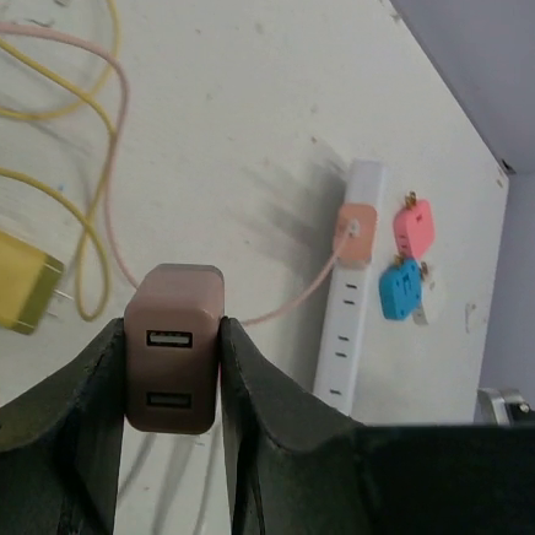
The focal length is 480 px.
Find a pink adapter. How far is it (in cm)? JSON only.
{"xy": [414, 227], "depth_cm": 53.7}
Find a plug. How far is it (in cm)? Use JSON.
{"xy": [3, 280], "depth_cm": 22.4}
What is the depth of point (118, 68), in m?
0.291
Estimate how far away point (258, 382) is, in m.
0.093
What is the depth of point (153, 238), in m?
0.315
